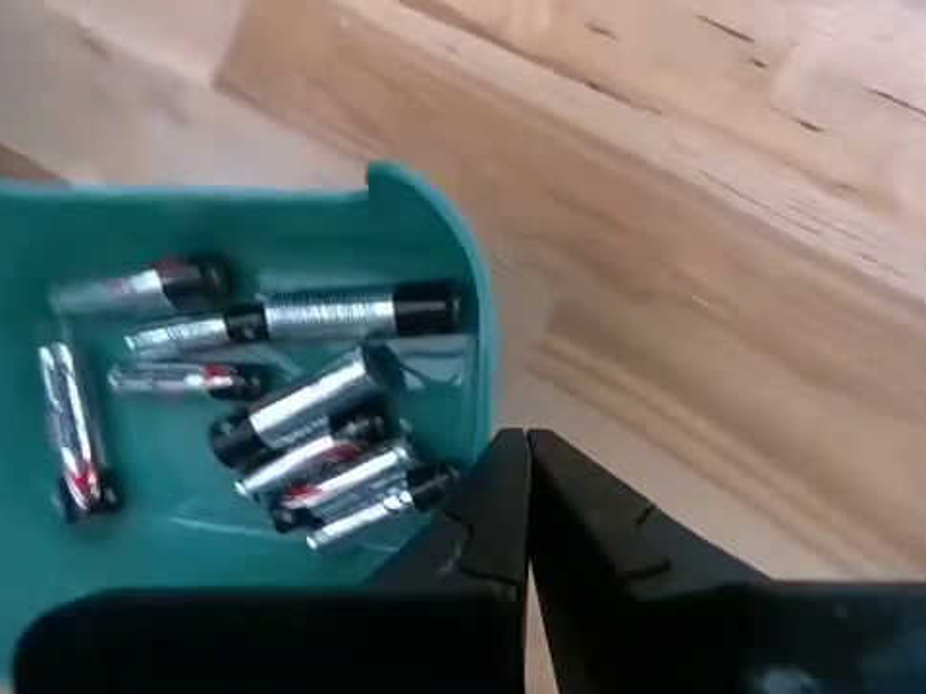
Someone directly in front of the camera, looking back at it, wants to face the dark battery at (180, 286). Should they turn left or right? Return JSON.

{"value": "right"}

Suppose the image were accidentally flipped left-to-right. On which side of centre would the dark battery at (180, 286) then be, left or right? Return JSON.

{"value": "right"}

